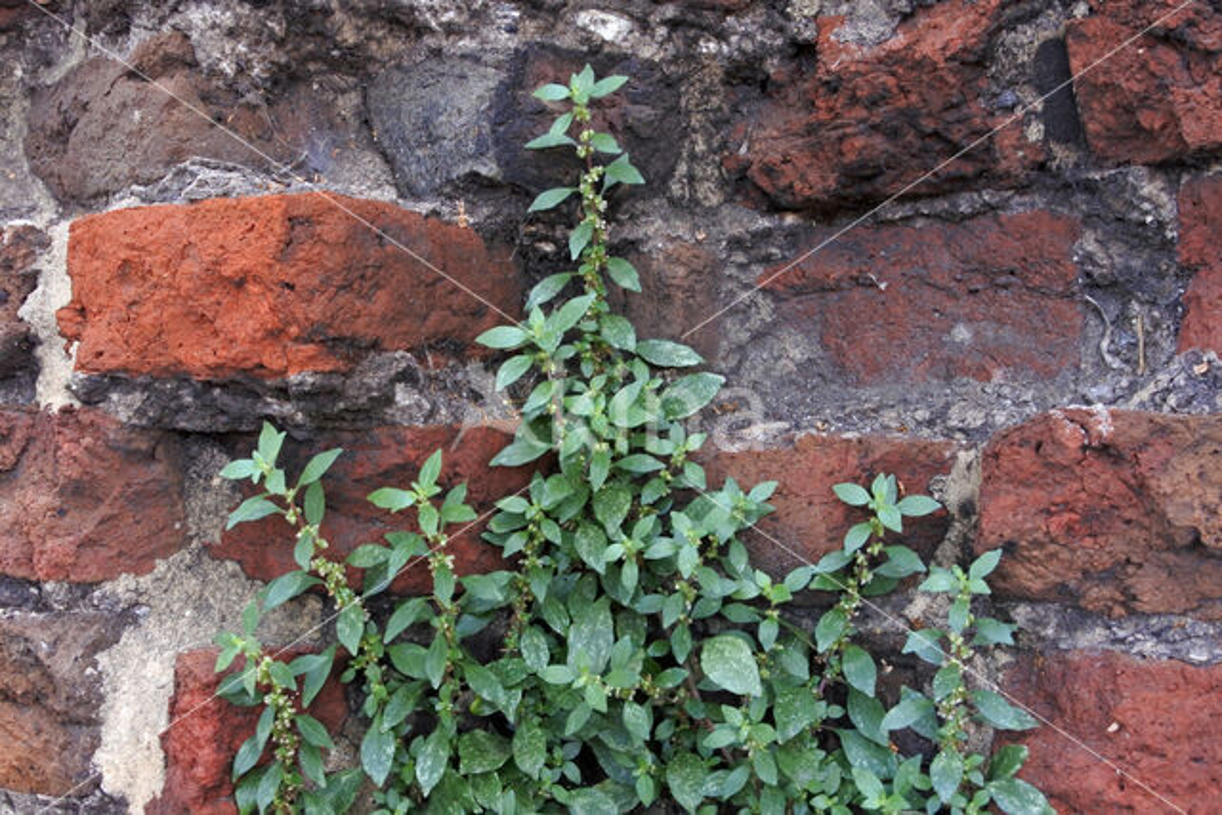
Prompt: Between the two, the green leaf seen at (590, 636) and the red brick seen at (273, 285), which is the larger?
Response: The red brick.

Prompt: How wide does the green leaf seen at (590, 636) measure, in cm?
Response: Around 2.1 cm.

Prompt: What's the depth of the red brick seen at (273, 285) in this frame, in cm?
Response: Around 73.3 cm.

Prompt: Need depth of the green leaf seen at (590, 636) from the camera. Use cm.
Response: Around 75.3 cm.

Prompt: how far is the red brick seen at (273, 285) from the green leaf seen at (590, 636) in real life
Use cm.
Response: Around 22.3 cm.

